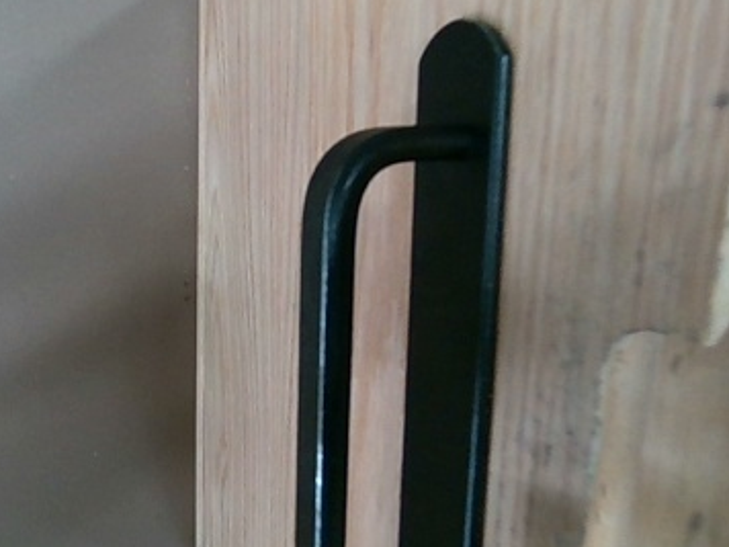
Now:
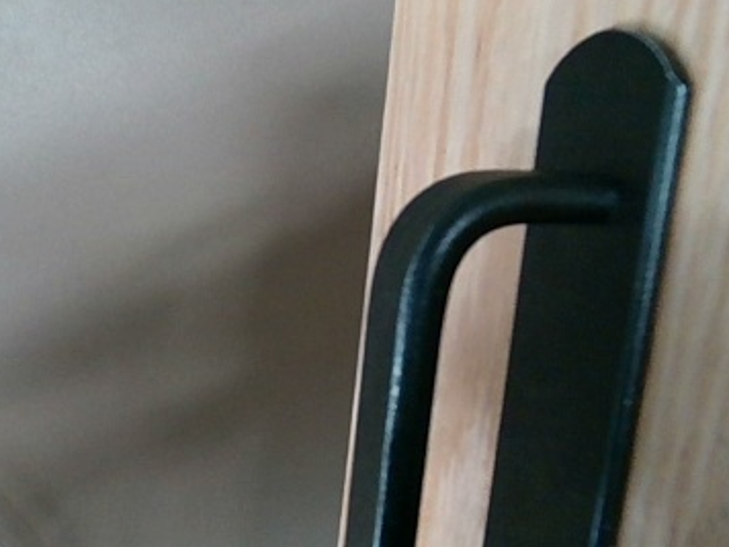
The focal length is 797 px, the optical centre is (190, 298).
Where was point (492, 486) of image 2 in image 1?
moved
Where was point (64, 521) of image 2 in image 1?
out of view
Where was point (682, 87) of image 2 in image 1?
moved
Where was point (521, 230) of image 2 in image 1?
moved
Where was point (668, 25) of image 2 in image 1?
moved
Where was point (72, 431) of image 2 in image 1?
out of view
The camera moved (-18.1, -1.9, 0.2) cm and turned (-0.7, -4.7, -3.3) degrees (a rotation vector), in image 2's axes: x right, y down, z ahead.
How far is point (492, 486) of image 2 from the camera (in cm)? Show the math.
In image 1: it moved, so can't triangulate
Estimated depth ≈ 13.8 cm
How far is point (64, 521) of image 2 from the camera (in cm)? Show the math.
In image 1: out of view, so can't triangulate
Estimated depth ≈ 38.4 cm
